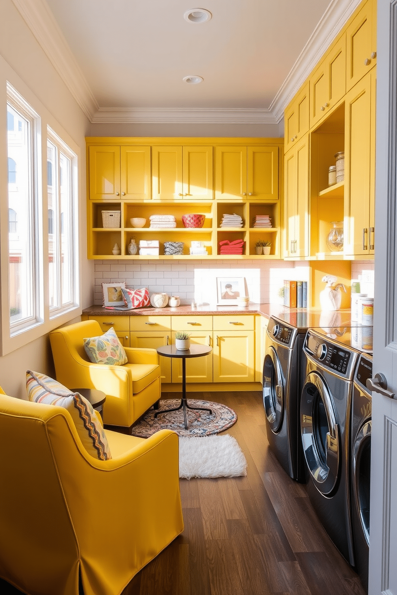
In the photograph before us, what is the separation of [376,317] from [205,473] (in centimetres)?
176

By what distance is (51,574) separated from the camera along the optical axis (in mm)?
1628

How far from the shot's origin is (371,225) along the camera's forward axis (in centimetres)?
248

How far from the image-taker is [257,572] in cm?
191

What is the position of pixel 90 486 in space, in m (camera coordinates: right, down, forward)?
(-0.39, 0.68, 1.58)

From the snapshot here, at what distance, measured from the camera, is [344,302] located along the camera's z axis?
147 inches

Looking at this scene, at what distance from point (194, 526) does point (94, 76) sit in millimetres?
3723

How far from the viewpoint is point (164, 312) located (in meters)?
4.46

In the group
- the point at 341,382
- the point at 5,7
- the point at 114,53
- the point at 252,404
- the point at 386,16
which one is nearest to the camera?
the point at 386,16

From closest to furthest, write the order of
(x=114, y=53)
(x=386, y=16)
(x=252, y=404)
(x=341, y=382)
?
(x=386, y=16)
(x=341, y=382)
(x=114, y=53)
(x=252, y=404)

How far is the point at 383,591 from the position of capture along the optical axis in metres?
1.47

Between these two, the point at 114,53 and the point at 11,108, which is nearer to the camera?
the point at 11,108

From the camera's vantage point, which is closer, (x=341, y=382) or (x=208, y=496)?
(x=341, y=382)

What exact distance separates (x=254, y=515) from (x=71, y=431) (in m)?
1.37

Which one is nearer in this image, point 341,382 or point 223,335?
point 341,382

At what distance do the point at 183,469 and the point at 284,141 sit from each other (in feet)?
11.2

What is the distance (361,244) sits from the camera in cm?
262

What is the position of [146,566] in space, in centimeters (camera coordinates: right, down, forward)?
(-23, 119, 194)

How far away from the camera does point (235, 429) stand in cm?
359

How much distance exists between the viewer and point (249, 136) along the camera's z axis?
4996 millimetres

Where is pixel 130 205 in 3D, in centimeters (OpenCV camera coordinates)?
(-78, -106, 504)

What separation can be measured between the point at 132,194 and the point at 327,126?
221 cm

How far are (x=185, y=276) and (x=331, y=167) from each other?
2277 mm
